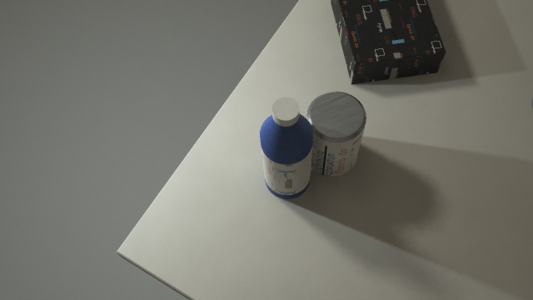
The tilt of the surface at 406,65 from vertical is 0 deg.
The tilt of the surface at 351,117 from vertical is 90 deg.
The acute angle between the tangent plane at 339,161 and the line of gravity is 0 deg.
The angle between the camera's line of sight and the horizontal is 63 deg.
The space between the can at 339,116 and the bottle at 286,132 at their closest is 4 millimeters.
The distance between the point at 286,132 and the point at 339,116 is 96 millimeters.
